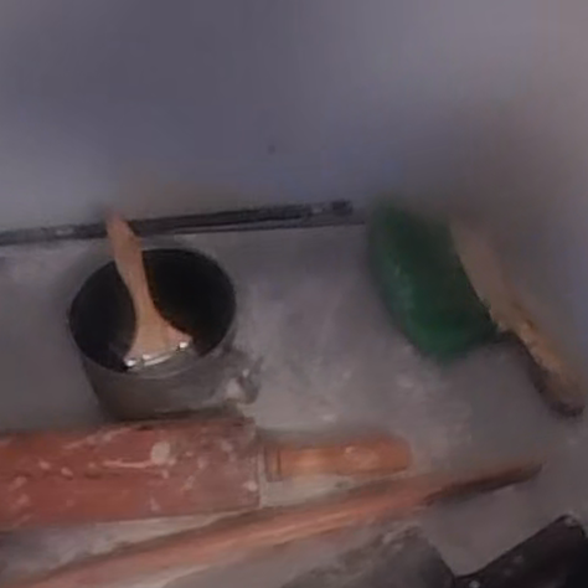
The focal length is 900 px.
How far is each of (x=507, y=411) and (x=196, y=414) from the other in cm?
28.9

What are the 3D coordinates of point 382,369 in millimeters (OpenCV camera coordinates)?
(87, 74, 869)

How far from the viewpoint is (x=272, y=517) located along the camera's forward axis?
2.446 ft

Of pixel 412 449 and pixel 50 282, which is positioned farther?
pixel 50 282

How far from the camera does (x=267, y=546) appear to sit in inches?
28.74

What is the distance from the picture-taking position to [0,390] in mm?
895

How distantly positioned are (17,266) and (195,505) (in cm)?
39.7

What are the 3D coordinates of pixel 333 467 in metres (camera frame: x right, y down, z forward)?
(0.034, 0.148, 0.759)

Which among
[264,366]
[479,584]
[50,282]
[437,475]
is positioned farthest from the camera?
[50,282]

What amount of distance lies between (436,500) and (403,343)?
0.184m

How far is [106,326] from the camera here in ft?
2.623

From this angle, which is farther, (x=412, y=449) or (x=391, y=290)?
(x=391, y=290)

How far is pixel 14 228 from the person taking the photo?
102.3 cm

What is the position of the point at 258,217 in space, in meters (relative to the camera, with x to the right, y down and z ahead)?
(-0.040, -0.087, 1.033)

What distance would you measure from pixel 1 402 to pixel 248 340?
253 millimetres

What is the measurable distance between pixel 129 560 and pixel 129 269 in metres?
0.256

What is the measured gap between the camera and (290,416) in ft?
2.715

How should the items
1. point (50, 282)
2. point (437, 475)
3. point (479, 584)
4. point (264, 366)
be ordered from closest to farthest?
point (479, 584) → point (437, 475) → point (264, 366) → point (50, 282)

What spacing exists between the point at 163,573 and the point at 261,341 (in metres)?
0.259

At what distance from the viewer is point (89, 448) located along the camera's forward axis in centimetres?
71.1

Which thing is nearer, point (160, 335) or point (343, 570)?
point (343, 570)

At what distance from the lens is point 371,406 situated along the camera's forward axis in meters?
0.839

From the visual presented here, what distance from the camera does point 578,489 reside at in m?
0.774
